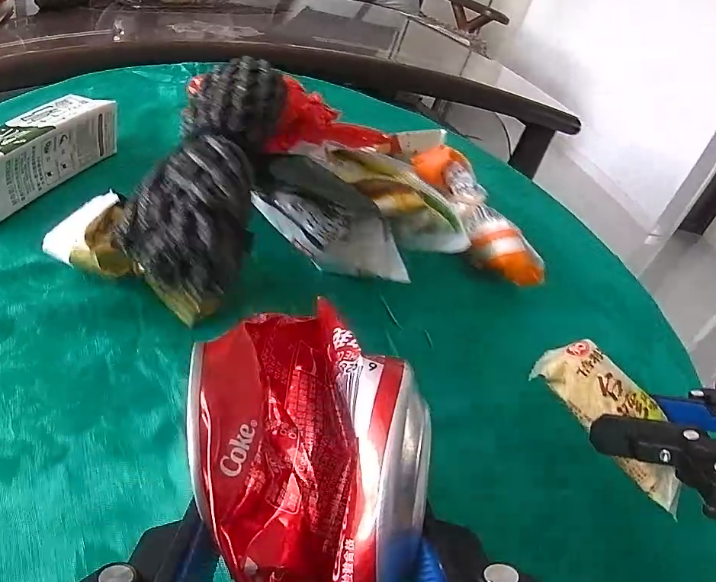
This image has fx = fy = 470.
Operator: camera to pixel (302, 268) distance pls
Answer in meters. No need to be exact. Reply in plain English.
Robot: The depth of pixel (302, 268) is 0.24 meters.
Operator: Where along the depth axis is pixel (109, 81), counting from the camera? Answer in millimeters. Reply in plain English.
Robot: The estimated depth of pixel (109, 81) from the camera is 373 millimeters.
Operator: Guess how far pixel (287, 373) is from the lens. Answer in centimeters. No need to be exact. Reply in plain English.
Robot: Pixel (287, 373) has a depth from the camera of 10 centimeters.
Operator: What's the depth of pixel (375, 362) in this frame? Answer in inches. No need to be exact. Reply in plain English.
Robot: Relative to the camera, pixel (375, 362) sits at a depth of 4 inches.
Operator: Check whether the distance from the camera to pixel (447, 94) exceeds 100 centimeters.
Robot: No.
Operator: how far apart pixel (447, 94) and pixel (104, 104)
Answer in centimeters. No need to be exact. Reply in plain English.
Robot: Taking depth into account, pixel (447, 94) and pixel (104, 104) are 50 centimeters apart.
